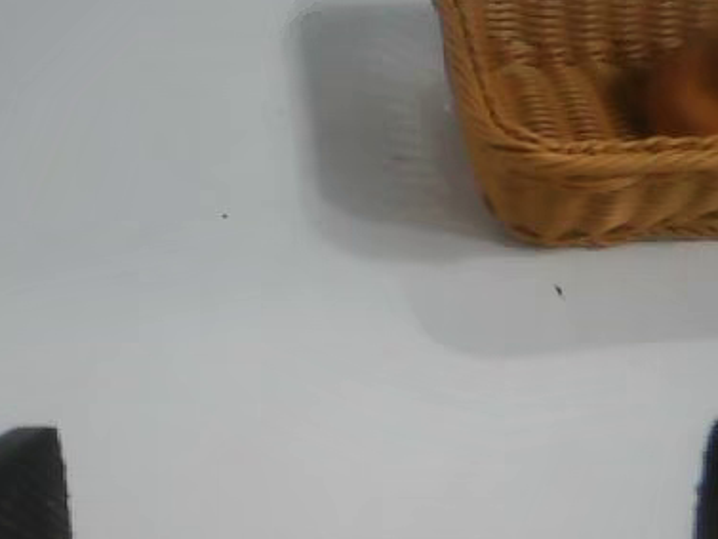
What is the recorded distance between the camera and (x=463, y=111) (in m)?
0.421

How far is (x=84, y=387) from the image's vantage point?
0.415m

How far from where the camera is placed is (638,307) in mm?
452

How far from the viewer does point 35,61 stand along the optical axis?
0.545 metres

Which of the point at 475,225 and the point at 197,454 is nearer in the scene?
the point at 197,454

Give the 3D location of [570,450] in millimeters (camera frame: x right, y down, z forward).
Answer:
(88, 75, 405)

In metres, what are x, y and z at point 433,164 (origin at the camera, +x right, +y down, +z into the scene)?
(0.038, -0.054, 0.508)

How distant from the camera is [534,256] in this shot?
0.469 meters

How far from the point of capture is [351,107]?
0.537 metres

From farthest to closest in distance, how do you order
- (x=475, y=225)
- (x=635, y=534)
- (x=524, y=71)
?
1. (x=524, y=71)
2. (x=475, y=225)
3. (x=635, y=534)

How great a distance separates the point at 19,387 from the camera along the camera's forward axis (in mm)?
414

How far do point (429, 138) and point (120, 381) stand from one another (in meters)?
0.209

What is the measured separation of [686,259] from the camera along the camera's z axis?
0.471 meters

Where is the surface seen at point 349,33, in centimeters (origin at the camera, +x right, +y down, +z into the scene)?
(-0.5, -13.8, 57.8)

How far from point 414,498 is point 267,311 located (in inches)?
4.33

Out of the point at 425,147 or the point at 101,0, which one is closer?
the point at 425,147

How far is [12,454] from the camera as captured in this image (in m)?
0.110

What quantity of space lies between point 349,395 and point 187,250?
0.357ft

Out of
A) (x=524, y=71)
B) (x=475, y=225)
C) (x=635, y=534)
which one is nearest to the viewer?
(x=635, y=534)

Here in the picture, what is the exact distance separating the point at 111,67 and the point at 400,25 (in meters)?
0.168

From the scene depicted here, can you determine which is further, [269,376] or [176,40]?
[176,40]

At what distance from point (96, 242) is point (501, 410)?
0.203 meters

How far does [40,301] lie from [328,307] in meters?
0.127
